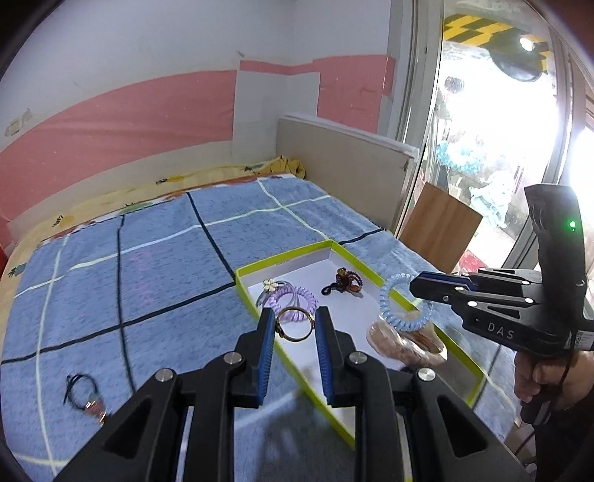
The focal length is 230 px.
[INFO] which farther point [474, 284] or point [283, 228]: point [283, 228]
[INFO] Euclidean point [314, 419]–point [474, 284] (centimeters): 18.1
[INFO] point [205, 177] behind point [276, 246] (depth) (centimeters): 86.8
[INFO] lens-to-point [314, 419] distance (centimeters): 16.0
[INFO] camera depth of point [147, 328] (centimeters): 21.0
[INFO] viewer distance to point [104, 300] (centimeters): 22.5
[INFO] Euclidean distance point [104, 300] to point [205, 177] (centimeters): 115.5
